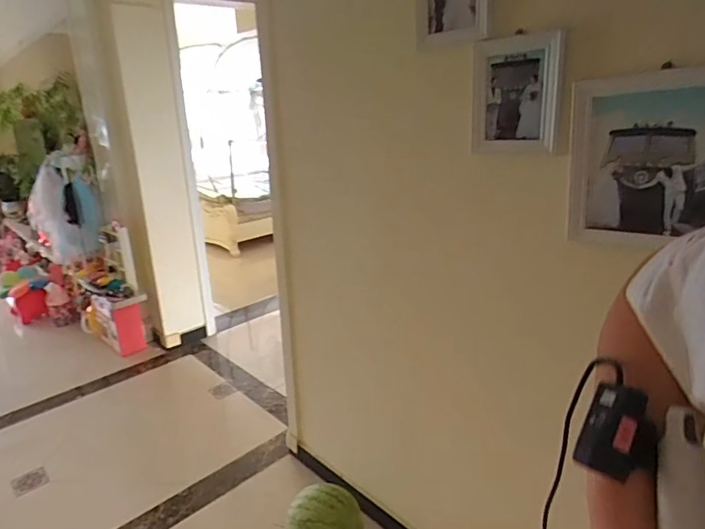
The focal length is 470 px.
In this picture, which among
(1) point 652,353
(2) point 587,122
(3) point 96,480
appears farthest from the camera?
(3) point 96,480

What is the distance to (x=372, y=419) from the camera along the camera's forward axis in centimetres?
183.9

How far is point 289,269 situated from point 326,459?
78.4 cm

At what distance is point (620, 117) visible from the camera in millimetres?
881

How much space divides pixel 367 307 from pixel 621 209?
0.946m

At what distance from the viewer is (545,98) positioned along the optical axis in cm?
99.0

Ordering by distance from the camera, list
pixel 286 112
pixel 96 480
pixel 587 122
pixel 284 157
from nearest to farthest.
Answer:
pixel 587 122 < pixel 286 112 < pixel 284 157 < pixel 96 480

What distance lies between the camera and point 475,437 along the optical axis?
1.655m

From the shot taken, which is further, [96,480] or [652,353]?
[96,480]

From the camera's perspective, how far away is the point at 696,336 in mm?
367

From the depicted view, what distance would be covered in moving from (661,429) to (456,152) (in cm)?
127.4

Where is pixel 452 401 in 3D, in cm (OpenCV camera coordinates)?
(34.9, 49.4, 175.1)

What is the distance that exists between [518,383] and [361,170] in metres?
0.841

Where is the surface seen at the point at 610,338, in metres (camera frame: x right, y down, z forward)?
(0.230, 0.066, 0.453)

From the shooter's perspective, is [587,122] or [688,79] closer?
[688,79]

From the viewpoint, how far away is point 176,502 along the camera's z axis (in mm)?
1798

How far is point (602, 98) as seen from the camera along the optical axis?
904mm

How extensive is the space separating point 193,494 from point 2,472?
1.015 metres

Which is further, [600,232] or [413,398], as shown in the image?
[413,398]

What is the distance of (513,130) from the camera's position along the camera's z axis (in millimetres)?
1054

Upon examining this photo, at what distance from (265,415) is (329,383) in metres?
0.797

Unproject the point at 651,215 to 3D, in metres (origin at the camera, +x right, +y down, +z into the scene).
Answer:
(0.528, -0.088, 0.902)

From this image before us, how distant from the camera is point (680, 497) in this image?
0.373 m
